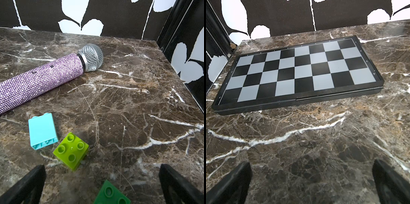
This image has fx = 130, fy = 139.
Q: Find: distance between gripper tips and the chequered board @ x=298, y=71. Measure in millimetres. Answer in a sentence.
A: The fingertips are 165 mm from the chequered board @ x=298, y=71.
